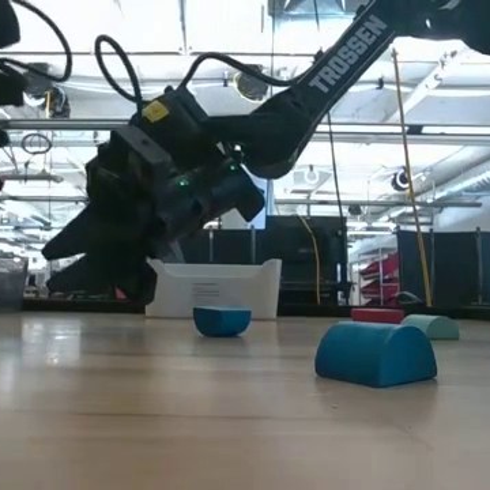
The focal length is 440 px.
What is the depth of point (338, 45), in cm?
42.4
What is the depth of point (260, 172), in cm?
44.3
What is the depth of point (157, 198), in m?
0.33
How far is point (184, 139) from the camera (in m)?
0.43
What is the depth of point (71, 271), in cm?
37.9
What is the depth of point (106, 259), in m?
0.40
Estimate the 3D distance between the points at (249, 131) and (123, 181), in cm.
12.8
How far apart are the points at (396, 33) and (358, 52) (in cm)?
4.8
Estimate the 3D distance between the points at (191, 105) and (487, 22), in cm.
28.9
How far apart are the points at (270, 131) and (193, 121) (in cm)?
8.1
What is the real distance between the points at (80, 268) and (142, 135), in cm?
13.0
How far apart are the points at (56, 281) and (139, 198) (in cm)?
10.1
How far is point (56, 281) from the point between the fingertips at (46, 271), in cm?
1.9
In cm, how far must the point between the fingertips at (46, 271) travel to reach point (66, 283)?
2.2
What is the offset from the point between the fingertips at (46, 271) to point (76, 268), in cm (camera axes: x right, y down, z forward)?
1.6, -0.1, 3.0
